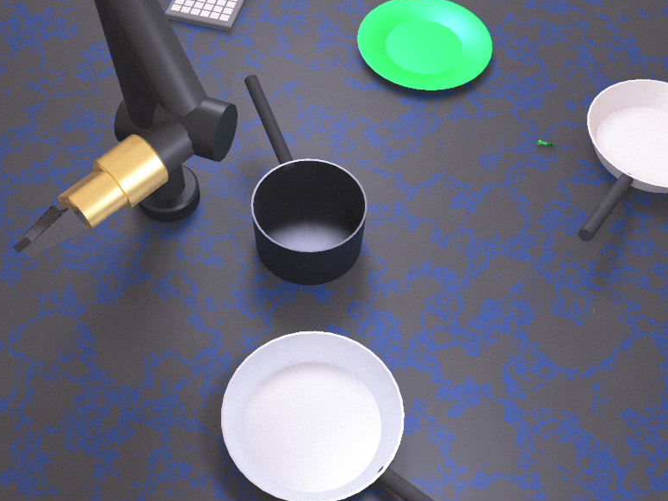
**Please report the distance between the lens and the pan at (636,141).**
1.41 metres

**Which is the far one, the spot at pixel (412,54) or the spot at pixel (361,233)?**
the spot at pixel (412,54)

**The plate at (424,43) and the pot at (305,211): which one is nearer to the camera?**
the pot

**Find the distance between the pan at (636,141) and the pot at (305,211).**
0.59 metres

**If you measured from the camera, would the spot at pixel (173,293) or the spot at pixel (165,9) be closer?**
the spot at pixel (173,293)

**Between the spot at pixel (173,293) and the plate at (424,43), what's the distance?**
0.68 metres

